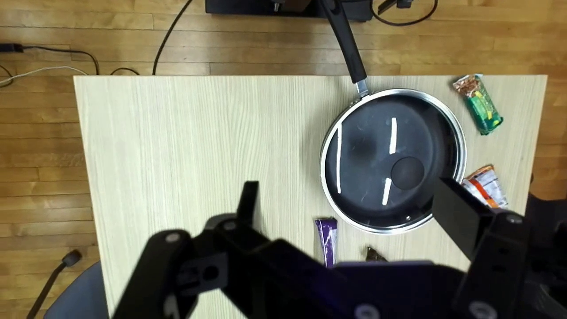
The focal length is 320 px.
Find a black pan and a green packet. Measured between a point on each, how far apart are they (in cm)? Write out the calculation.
Black pan: pixel (367, 142), depth ≈ 64.2 cm
Green packet: pixel (480, 104), depth ≈ 62.5 cm
Offset across the image ≈ 22.5 cm
Depth offset = 64.2 - 62.5 = 1.7 cm
Total distance = √(offset across the image² + depth offset²) = √(22.5² + 1.7²) = 22.6 cm
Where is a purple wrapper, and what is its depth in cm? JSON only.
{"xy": [328, 239], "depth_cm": 67.3}
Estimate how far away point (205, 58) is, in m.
1.305
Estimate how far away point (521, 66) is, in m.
1.485
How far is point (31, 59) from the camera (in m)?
1.203
